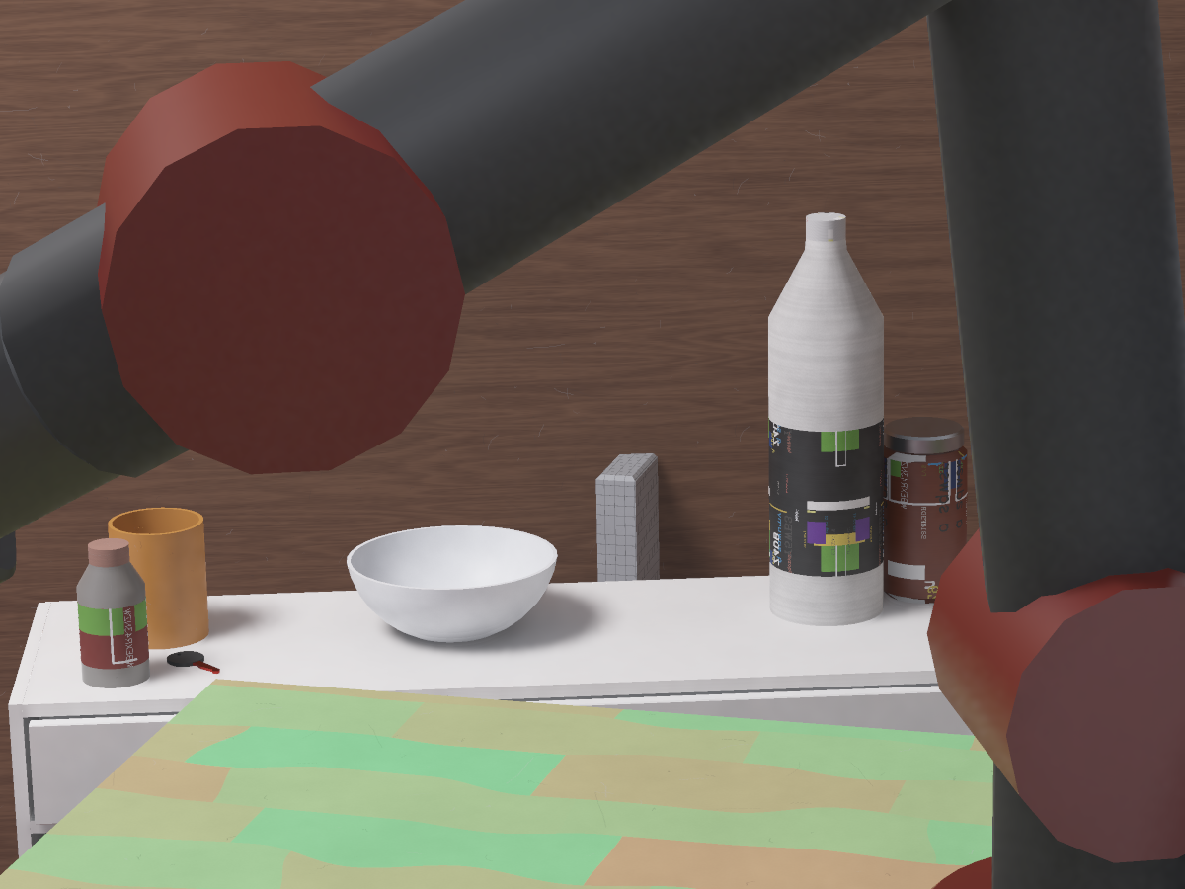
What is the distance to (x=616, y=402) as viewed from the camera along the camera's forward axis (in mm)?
3365

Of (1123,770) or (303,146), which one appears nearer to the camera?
(303,146)

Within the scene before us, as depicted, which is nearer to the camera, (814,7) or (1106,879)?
(814,7)

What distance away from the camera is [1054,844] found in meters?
1.21

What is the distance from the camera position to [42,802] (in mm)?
2590

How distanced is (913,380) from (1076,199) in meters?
2.25

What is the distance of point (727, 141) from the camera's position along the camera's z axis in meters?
3.30

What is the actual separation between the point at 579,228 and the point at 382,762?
185.2 centimetres

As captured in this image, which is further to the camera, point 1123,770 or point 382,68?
point 1123,770

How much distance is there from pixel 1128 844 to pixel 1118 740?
0.123 ft

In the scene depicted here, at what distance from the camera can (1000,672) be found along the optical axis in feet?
3.87

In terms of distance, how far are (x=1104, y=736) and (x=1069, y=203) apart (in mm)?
178

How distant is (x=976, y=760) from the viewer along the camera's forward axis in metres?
1.49

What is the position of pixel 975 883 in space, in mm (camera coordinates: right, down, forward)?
(137, 157, 1271)

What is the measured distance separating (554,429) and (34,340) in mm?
2370

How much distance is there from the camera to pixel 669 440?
3.38m

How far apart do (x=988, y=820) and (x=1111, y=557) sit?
27.6cm

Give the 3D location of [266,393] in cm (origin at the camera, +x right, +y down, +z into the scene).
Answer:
(-8.9, -1.4, 96.3)

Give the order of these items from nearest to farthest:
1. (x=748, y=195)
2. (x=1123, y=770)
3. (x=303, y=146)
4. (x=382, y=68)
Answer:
(x=303, y=146), (x=382, y=68), (x=1123, y=770), (x=748, y=195)

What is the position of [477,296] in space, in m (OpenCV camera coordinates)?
(-0.108, -0.139, 3.329)

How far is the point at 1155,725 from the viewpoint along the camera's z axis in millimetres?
1171

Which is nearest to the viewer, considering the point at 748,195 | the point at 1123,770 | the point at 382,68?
the point at 382,68

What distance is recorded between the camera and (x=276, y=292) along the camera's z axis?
0.96m
